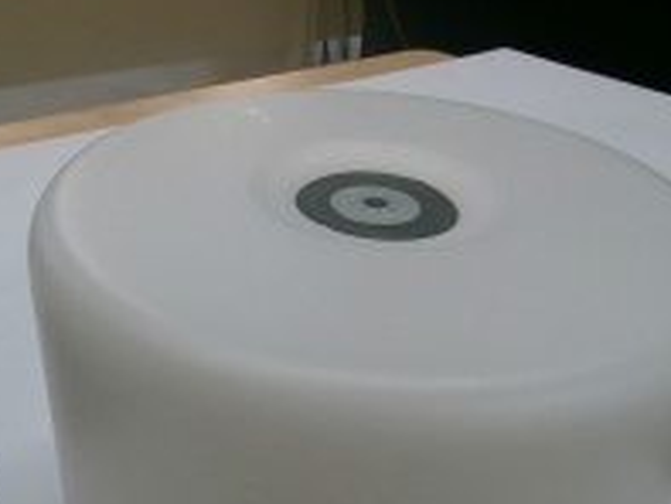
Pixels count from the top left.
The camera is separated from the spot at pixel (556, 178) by 10.0 cm.
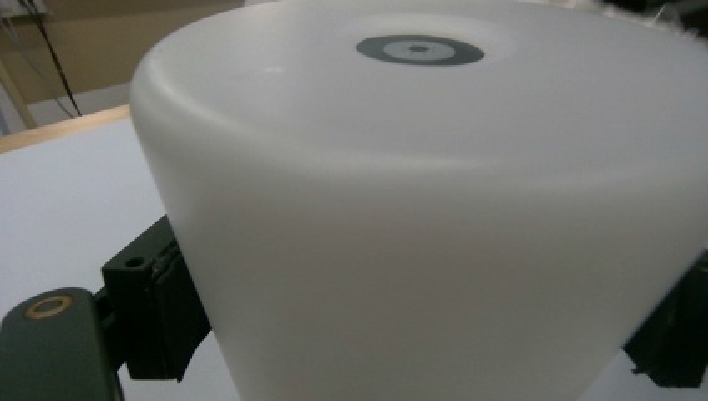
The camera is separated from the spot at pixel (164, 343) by 7.1 cm.
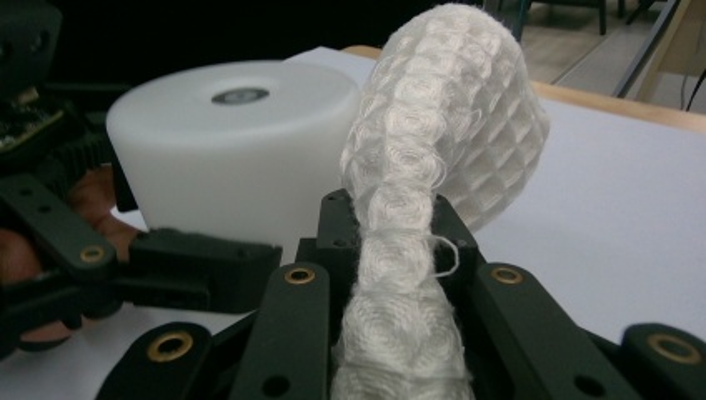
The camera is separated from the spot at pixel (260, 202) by 14.3 cm.
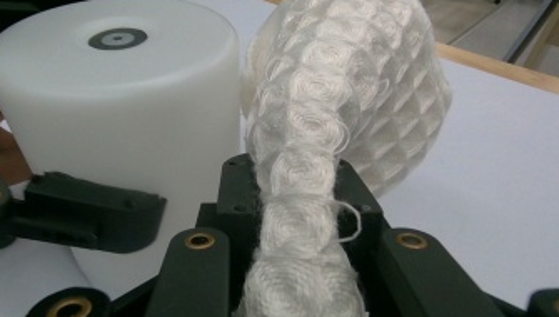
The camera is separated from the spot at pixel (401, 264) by 6.7 cm.
